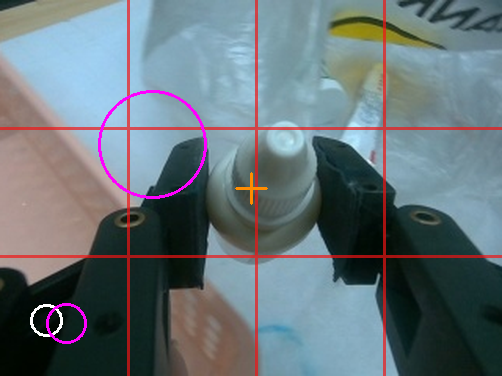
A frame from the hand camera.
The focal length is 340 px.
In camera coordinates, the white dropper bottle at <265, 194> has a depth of 86 mm.
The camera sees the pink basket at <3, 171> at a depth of 242 mm.
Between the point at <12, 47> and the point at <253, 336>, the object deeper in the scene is the point at <12, 47>.
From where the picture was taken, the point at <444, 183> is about 276 mm away.
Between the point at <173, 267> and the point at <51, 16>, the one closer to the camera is the point at <173, 267>.
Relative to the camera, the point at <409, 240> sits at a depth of 71 mm.
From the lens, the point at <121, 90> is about 307 mm away.
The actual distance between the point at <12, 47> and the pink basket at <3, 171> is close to 167 mm.
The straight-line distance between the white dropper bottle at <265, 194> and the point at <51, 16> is 442 mm.
